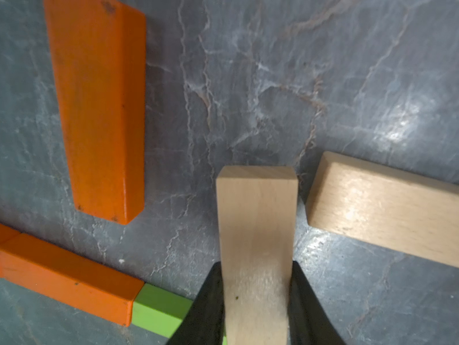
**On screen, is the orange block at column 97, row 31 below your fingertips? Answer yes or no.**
no

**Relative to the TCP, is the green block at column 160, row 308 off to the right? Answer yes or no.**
no

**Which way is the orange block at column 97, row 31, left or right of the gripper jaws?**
left

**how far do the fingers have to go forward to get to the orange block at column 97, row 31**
approx. 27 mm

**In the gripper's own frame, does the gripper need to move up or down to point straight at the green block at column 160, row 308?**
down

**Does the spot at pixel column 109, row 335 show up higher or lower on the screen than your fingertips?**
lower

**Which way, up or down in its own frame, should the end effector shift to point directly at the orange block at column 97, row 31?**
up

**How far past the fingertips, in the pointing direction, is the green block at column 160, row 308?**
approx. 13 mm

